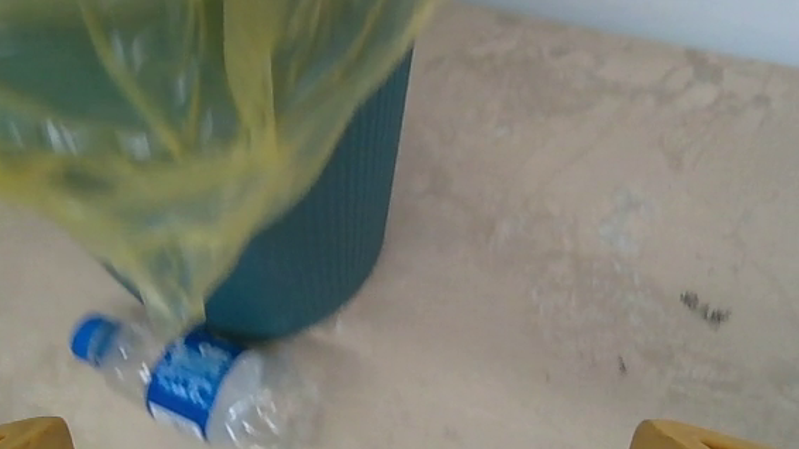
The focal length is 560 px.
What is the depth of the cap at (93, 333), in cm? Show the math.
True span ≈ 2.9 cm
Opposite edges: (80, 359), (103, 316)
Span in pixels = √((103 - 80)² + (359 - 316)²) = 49 px
Depth = focal length × true span / span in pixels = 560 × 2.9 / 49 = 33.1 cm
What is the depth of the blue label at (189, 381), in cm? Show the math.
True span ≈ 5.1 cm
Opposite edges: (171, 423), (209, 335)
Span in pixels = √((209 - 171)² + (423 - 335)²) = 96 px
Depth = focal length × true span / span in pixels = 560 × 5.1 / 96 = 29.8 cm
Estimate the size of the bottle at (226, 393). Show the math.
True span ≈ 15.6 cm
Opposite edges: (74, 332), (309, 427)
Span in pixels = √((309 - 74)² + (427 - 332)²) = 253 px
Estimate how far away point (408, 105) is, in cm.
48.2
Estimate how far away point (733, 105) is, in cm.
46.2
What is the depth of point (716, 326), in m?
0.361
